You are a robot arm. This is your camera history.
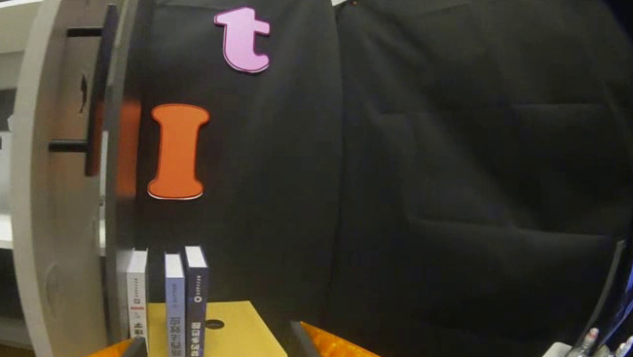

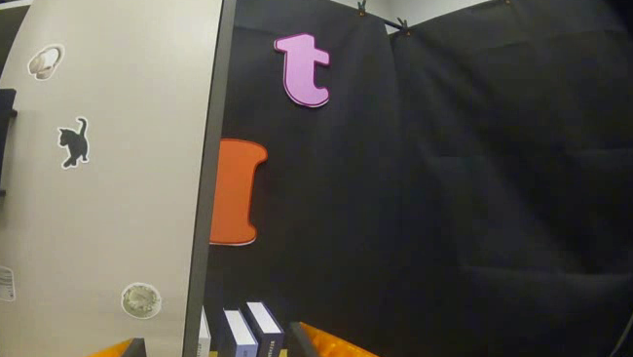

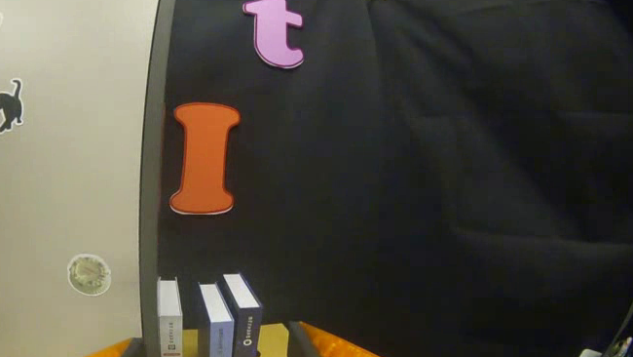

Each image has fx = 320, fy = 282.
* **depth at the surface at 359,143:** 94 cm
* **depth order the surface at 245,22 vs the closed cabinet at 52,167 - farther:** the surface at 245,22
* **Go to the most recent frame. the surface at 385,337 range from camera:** 88 cm
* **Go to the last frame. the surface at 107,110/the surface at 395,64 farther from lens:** the surface at 395,64
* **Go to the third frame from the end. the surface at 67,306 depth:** 18 cm
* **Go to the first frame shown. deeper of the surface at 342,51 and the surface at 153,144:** the surface at 342,51
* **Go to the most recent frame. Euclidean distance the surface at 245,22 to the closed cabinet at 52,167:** 78 cm
